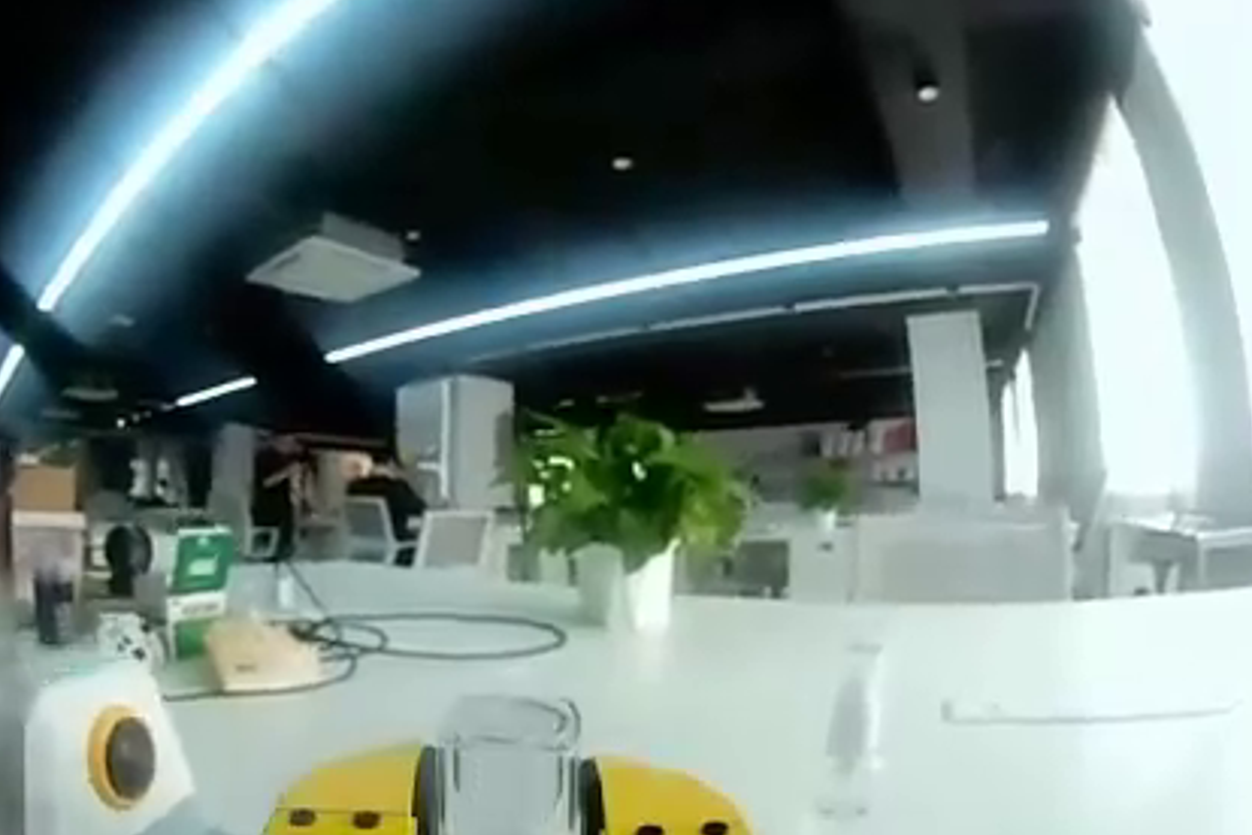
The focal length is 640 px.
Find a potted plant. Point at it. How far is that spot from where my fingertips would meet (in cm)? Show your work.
Where the fingertips would meet: at (589, 714), depth: about 12.8 cm
Potted plant: at (621, 491), depth: about 85.9 cm
Ahead = object depth - fingertip depth = 85.9 - 12.8 = 73.1 cm
Right of the fingertips: about 10.3 cm
Down from the fingertips: about -0.2 cm
Distance = sqrt(ahead^2 + right^2 + down^2) = sqrt(73.1^2 + 10.3^2 + (-0.2)^2) = 73.8 cm
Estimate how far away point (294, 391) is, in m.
5.415
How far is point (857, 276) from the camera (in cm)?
384.2
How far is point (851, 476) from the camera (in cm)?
481.1
